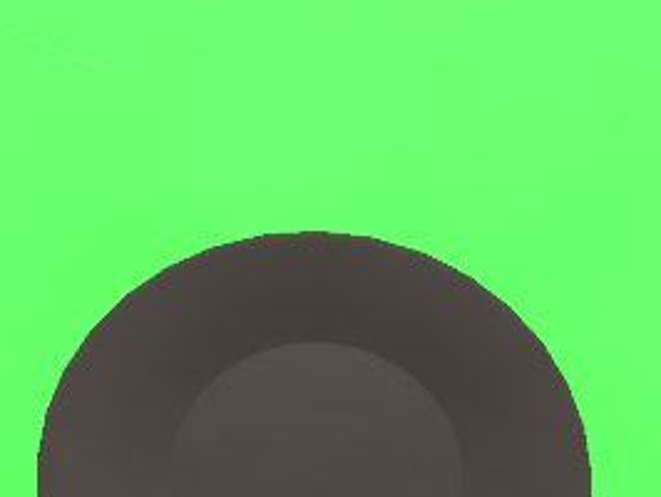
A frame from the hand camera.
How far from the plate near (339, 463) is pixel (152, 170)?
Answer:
11.2 centimetres
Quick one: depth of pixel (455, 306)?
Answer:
22.6 centimetres
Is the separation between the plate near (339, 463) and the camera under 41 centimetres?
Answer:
yes
